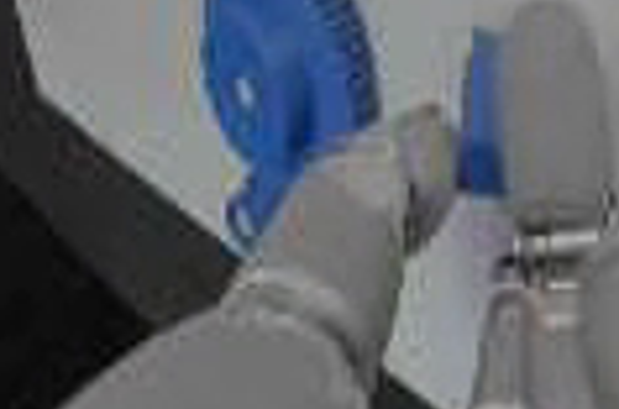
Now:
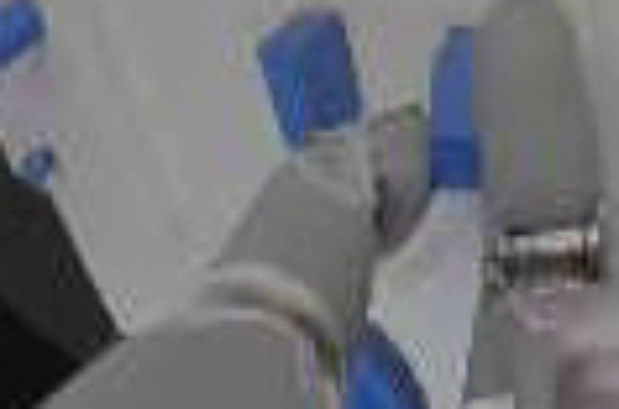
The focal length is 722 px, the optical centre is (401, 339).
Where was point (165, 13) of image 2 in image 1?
out of view
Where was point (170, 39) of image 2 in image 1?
out of view
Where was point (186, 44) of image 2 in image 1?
out of view
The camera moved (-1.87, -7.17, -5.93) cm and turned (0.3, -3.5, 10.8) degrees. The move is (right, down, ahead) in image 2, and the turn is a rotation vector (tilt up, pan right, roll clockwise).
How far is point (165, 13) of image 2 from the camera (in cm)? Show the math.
Match in image 1: out of view, so can't triangulate
Estimated depth: about 20.1 cm
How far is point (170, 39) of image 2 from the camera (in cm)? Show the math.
Match in image 1: out of view, so can't triangulate
Estimated depth: about 20.7 cm
